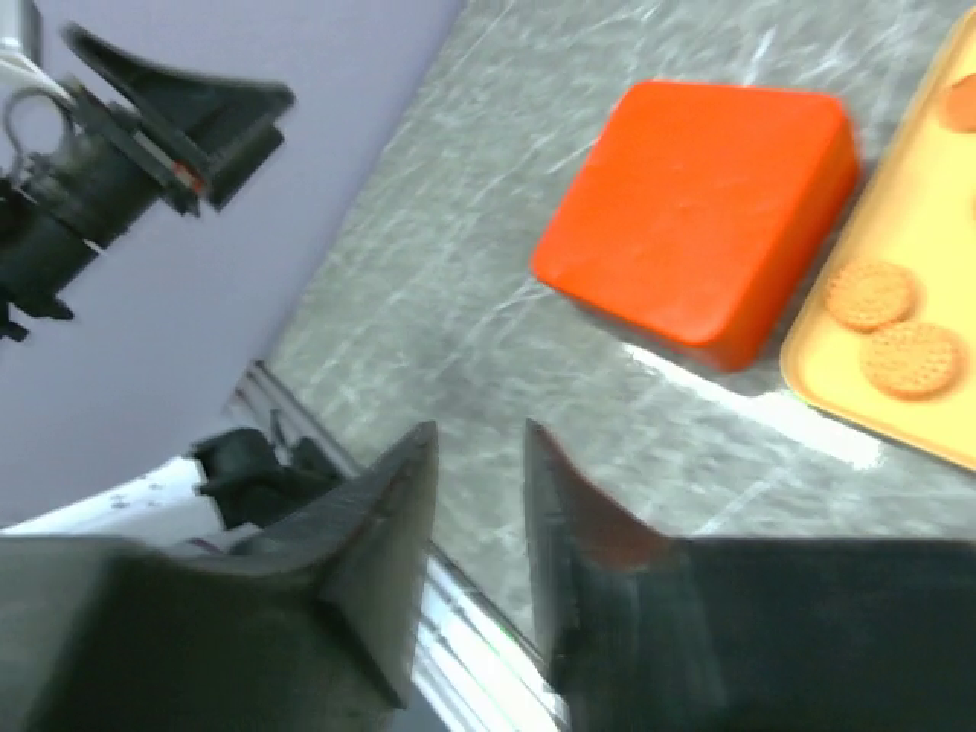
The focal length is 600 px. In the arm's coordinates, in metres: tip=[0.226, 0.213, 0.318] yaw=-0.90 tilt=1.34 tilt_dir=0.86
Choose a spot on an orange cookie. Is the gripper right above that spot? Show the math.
Orange cookie: at (909, 359)
Spot straight below the gripper: (800, 546)
Error right in the picture ≈ 0.082 m
Error up in the picture ≈ 0.102 m
Picture right, in the arm's axes = (cos(yaw), sin(yaw)) = (cos(-0.90), sin(-0.90)) = (0.622, -0.783)
Picture up, in the arm's axes = (-sin(yaw), cos(yaw)) = (0.783, 0.622)
Move = error right · picture right + error up · picture up = 0.082 · (0.622, -0.783) + 0.102 · (0.783, 0.622) = (0.131, -0.001) m
Goal = tip + move = (0.226, 0.213) + (0.131, -0.001) = (0.357, 0.212) m
Distance to move = √(0.131² + (-0.001)²) = 0.131 m
Lined up (within 0.02 m)? 0.131 ≥ 0.02, so no
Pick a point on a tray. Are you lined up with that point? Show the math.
Tray: at (912, 220)
Spot straight below the gripper: (800, 546)
Error right in the picture ≈ 0.105 m
Error up in the picture ≈ 0.198 m
Picture right, in the arm's axes = (cos(yaw), sin(yaw)) = (cos(-0.90), sin(-0.90)) = (0.622, -0.783)
Picture up, in the arm's axes = (-sin(yaw), cos(yaw)) = (0.783, 0.622)
Move = error right · picture right + error up · picture up = 0.105 · (0.622, -0.783) + 0.198 · (0.783, 0.622) = (0.220, 0.041) m
Goal = tip + move = (0.226, 0.213) + (0.220, 0.041) = (0.446, 0.254) m
Distance to move = √(0.220² + 0.041²) = 0.224 m
Lined up (within 0.02 m)? 0.224 ≥ 0.02, so no
